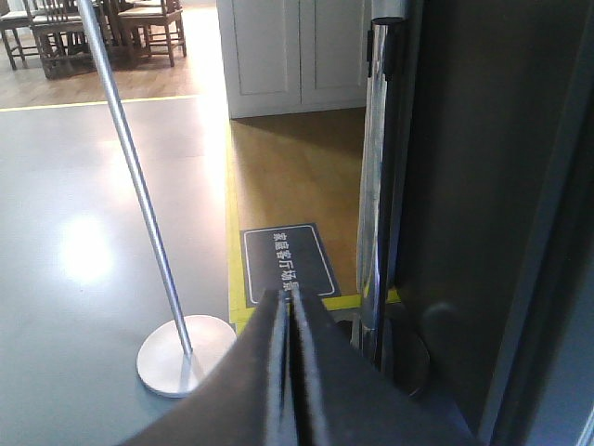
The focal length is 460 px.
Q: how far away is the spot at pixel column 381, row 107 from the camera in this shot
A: About 96 centimetres.
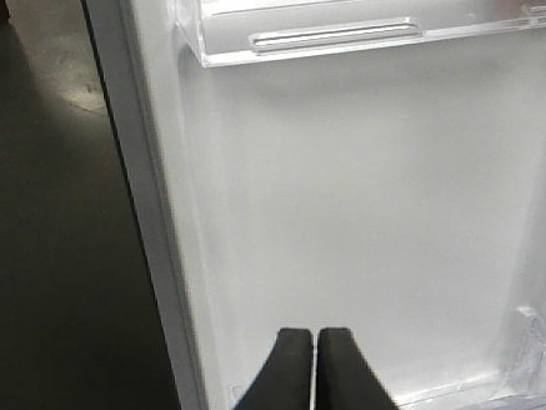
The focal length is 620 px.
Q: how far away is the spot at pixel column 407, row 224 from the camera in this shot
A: About 46 centimetres.
